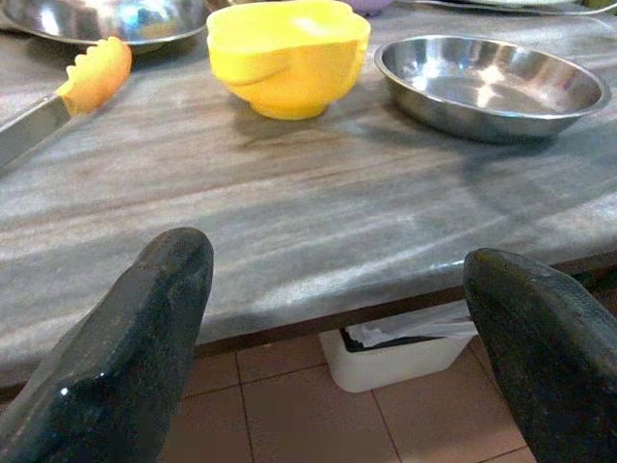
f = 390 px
Say which is more distant from the camera: the point at 232,432 or the point at 26,122. Reply in plain English. The point at 232,432 is deeper.
Say which is more distant from the camera: the point at 548,256 or the point at 193,279. Reply in plain English. The point at 548,256 is deeper.
Say which is more distant from the camera: the point at 106,139 or the point at 167,340. Reply in plain English. The point at 106,139 is deeper.
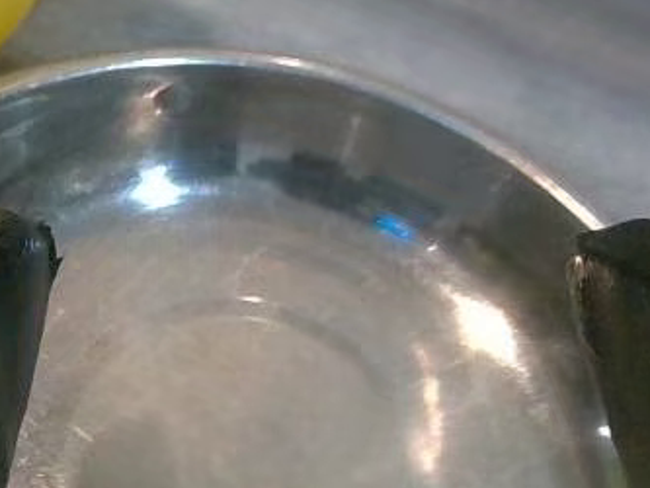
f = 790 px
Say which is more distant from the camera: the point at 4,104 or the point at 455,209. Reply in plain English. The point at 455,209 is deeper.
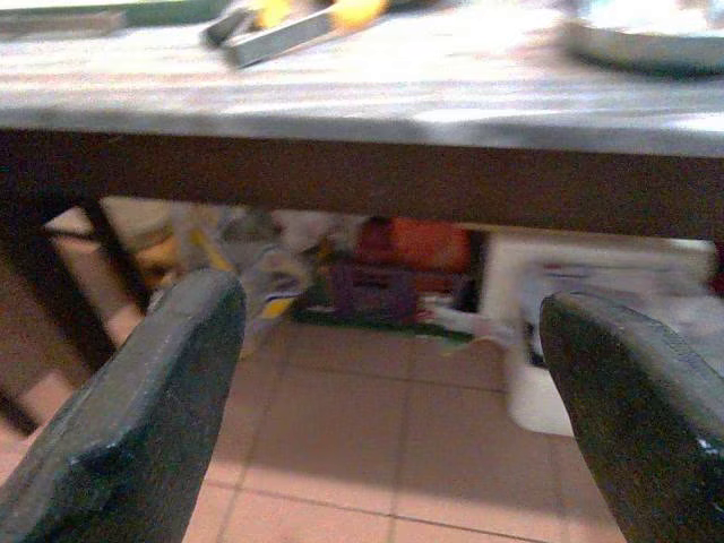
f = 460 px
Say which is more distant from the camera: the point at 178,365 or the point at 691,89. Reply in plain English. The point at 691,89 is deeper.
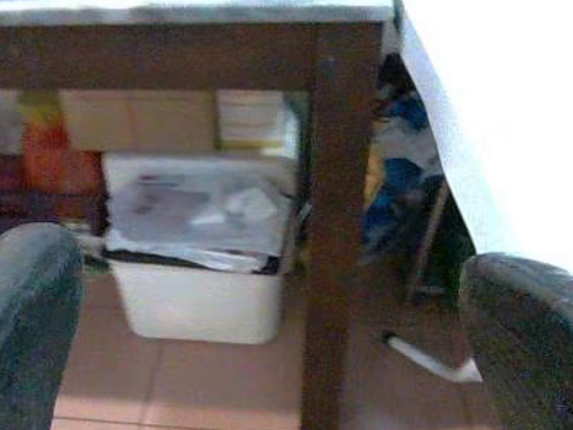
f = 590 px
Say which is more distant from the camera: the point at 354,103 or the point at 6,266. Reply in plain English. The point at 354,103 is deeper.
